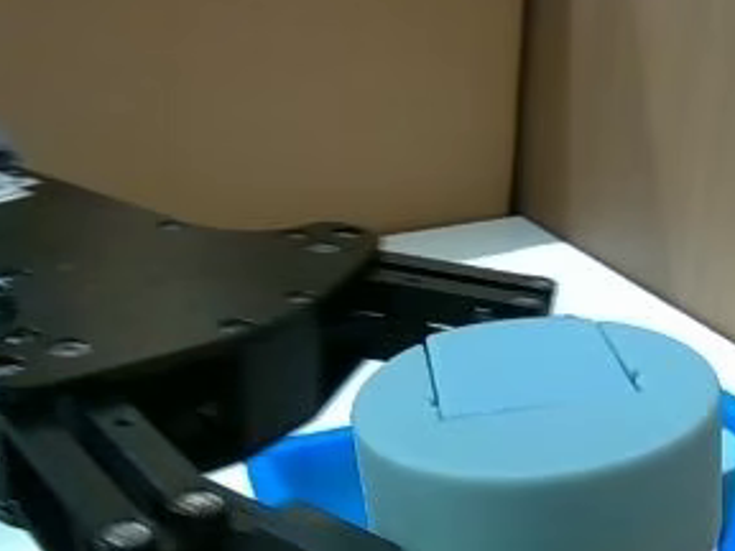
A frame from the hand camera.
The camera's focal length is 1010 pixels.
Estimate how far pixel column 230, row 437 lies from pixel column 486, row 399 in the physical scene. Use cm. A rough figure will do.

That's roughly 7 centimeters.

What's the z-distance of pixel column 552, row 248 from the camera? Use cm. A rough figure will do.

It's roughly 87 centimeters from the lens.

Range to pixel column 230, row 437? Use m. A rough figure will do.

It's about 0.18 meters away.

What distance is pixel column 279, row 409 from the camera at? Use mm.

The camera is 188 millimeters from pixel column 279, row 409.

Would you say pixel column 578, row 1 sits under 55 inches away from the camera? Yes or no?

yes

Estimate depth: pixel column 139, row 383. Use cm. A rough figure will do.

Roughly 17 centimeters from the viewpoint.

